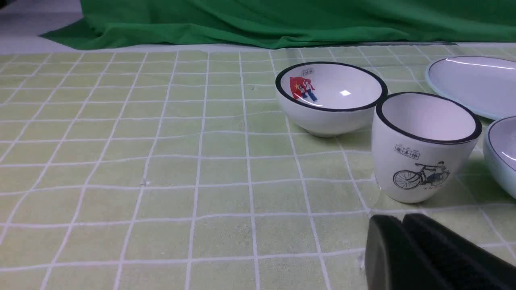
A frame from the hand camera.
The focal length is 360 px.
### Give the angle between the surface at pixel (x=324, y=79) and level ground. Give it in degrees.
Roughly 67°

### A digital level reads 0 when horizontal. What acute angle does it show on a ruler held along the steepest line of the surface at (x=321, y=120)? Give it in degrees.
Roughly 73°

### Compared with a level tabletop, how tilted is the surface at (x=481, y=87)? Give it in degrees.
Roughly 3°

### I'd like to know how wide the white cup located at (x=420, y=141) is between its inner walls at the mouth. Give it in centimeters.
Roughly 7 centimetres

